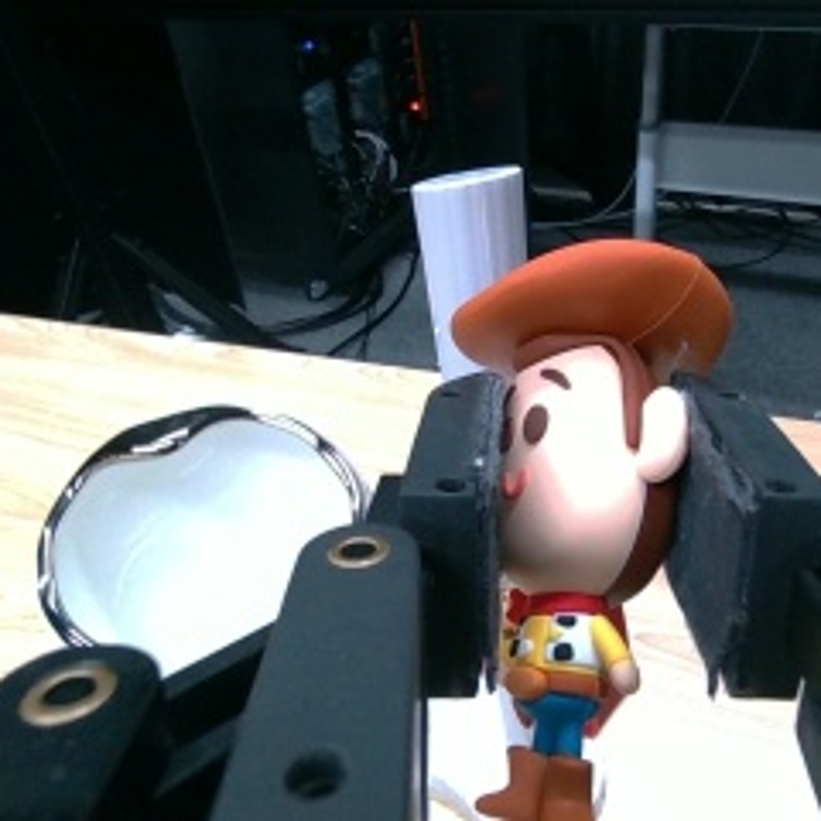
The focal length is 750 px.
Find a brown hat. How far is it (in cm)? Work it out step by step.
Position in the image: (627, 289)
Opposite edges: (475, 299), (731, 316)
Apparent span = √((731 − 475)² + (316 − 299)²) = 257 px
True span ≈ 3.2 cm
Distance from the camera = focal length × true span ÷ apparent span = 750 × 3.2 ÷ 257 = 9.3 cm
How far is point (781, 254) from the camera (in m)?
1.852
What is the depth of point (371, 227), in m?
1.859
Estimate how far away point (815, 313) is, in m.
1.657
